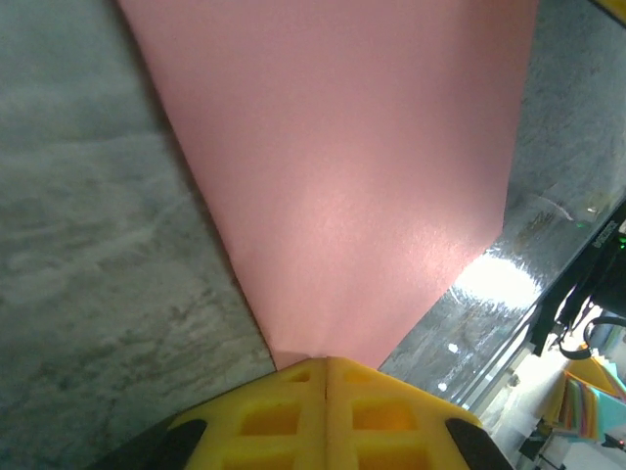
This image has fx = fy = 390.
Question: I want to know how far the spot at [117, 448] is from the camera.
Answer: 2.4 in

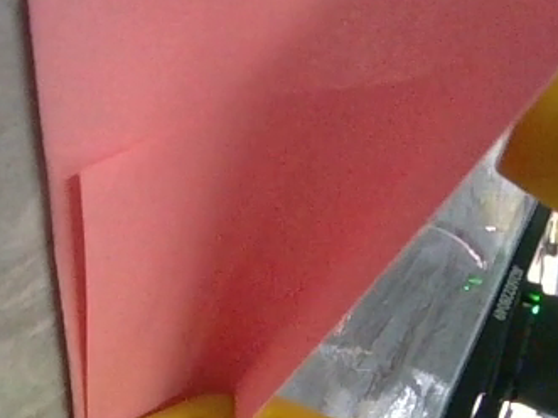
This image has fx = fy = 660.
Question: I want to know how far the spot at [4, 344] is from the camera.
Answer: 2.5 in

